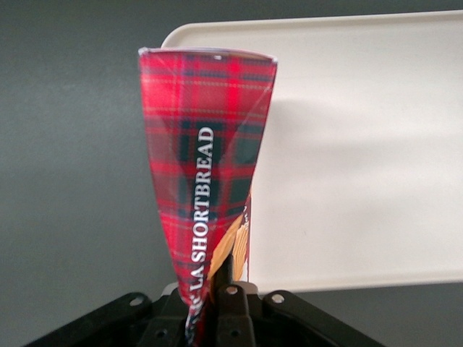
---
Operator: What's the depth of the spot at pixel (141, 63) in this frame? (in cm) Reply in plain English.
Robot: Close to 8.5 centimeters.
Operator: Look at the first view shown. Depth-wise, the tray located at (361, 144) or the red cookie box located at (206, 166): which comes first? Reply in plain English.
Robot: The red cookie box is nearer the lens.
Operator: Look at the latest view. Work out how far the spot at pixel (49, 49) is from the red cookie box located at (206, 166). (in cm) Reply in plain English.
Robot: roughly 25.1 centimeters
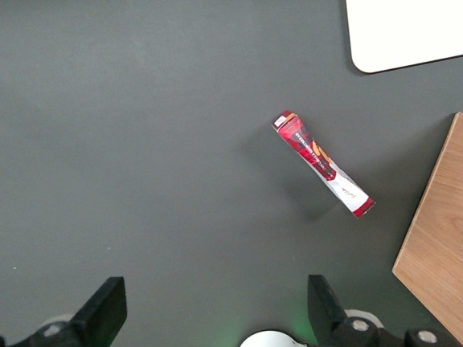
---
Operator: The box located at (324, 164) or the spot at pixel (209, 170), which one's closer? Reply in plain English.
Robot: The closer one is the box located at (324, 164).
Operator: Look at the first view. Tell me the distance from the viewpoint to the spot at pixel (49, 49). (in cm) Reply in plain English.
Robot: Depth: 25.1 centimeters.
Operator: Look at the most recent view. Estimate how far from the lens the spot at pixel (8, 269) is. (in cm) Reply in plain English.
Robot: Estimated at 66.7 centimeters.
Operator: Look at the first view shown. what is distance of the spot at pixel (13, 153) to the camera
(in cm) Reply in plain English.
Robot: Its depth is about 26.7 centimeters.
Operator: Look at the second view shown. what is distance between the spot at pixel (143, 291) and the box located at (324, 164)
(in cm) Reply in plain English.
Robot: About 47.2 centimeters apart.
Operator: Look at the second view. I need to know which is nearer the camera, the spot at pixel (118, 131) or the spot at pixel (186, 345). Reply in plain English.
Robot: I'd say the spot at pixel (118, 131).
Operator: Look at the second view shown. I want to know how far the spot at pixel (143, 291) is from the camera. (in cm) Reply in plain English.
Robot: That's 67.9 centimeters.
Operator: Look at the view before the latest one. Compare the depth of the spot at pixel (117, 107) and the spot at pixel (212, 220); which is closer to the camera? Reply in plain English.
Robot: The spot at pixel (212, 220) is closest.
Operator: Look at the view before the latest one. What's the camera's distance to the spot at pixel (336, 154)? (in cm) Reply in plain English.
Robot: About 27.0 centimeters.
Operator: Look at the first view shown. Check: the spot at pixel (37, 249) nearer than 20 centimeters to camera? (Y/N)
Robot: N
